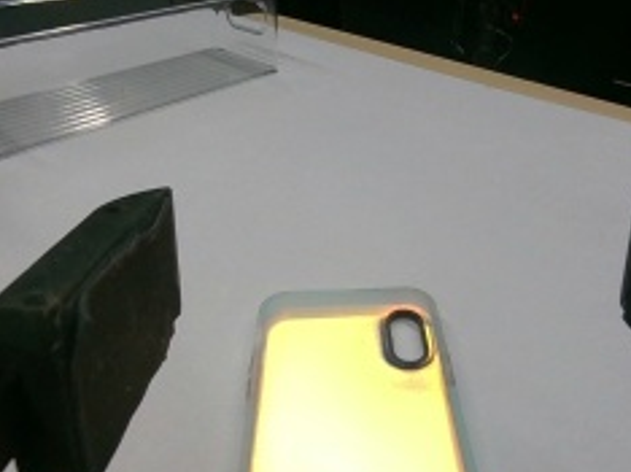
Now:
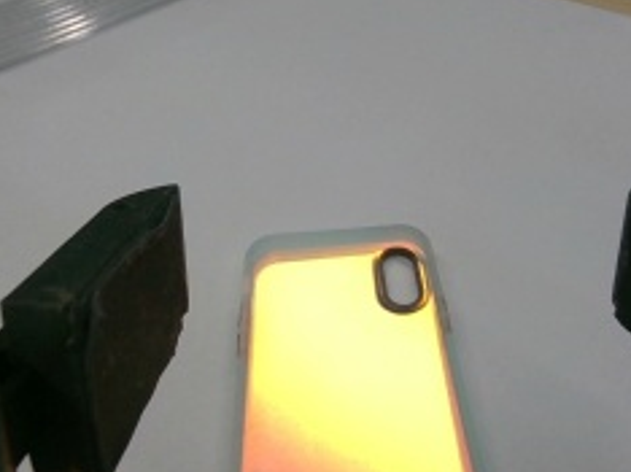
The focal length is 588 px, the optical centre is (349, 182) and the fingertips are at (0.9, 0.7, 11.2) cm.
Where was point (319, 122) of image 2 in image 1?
[333, 199]
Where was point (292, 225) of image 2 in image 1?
[304, 286]
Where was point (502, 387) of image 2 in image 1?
[506, 441]
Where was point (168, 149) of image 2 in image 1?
[189, 217]
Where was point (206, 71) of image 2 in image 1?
[229, 153]
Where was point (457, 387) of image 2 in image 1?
[461, 436]
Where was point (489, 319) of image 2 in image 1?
[493, 378]
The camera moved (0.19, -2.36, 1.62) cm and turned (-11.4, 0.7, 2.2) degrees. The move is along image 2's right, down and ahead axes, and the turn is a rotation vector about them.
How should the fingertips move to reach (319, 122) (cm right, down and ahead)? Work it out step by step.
Match in image 1: (333, 199)
Lens distortion: small
Corrected for the turn = (333, 199) rotated by (11.4, -0.7, -2.2) degrees = (324, 82)
Shift in y = 82 - 122 = -40 px
Pixels from centre = 82 - 182 = -100 px
Depth = (focal length · move down - pixels from centre · move ahead) / shift = (588 · (-2.36) - (-100) · 1.62) / (-40) = (-1387.68 - (-162)) / (-40) = -1225.68 / (-40) = 30.6 cm
Right of the camera = (x - centre x) · depth / focal length = (319 - 349) · 30.6 / 588 = -1.6 cm
Down from the camera = (y - centre y) · depth / focal length = (122 - 182) · 30.6 / 588 = -3.1 cm
From the fingertips = (right, down, depth) - fingertips = (-1.6, -3.1, 30.6) - (0.9, 0.7, 11.2) = (-2.5, -3.8, 19.4) cm
Is that point where the fingertips would close? no
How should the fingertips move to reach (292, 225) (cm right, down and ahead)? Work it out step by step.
Match in image 1: (304, 286)
Lens distortion: small
Corrected for the turn = (304, 286) rotated by (11.4, -0.7, -2.2) degrees = (299, 170)
Shift in y = 170 - 225 = -55 px
Pixels from centre = 170 - 182 = -12 px
Depth = (focal length · move down - pixels from centre · move ahead) / shift = (588 · (-2.36) - (-12) · 1.62) / (-55) = (-1387.68 - (-19.44)) / (-55) = -1368.24 / (-55) = 24.9 cm
Right of the camera = (x - centre x) · depth / focal length = (292 - 349) · 24.9 / 588 = -2.4 cm
Down from the camera = (y - centre y) · depth / focal length = (225 - 182) · 24.9 / 588 = 1.8 cm
From the fingertips = (right, down, depth) - fingertips = (-2.4, 1.8, 24.9) - (0.9, 0.7, 11.2) = (-3.3, 1.1, 13.7) cm
Is that point where the fingertips would close? no
